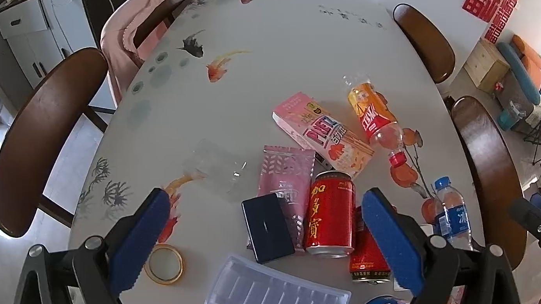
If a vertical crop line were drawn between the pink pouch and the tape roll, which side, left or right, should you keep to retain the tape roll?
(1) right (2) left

2

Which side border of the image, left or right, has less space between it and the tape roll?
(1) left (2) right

1

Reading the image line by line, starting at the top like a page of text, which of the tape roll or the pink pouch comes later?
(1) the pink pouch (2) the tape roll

2

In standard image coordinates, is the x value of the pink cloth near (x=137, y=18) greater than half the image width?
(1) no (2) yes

1

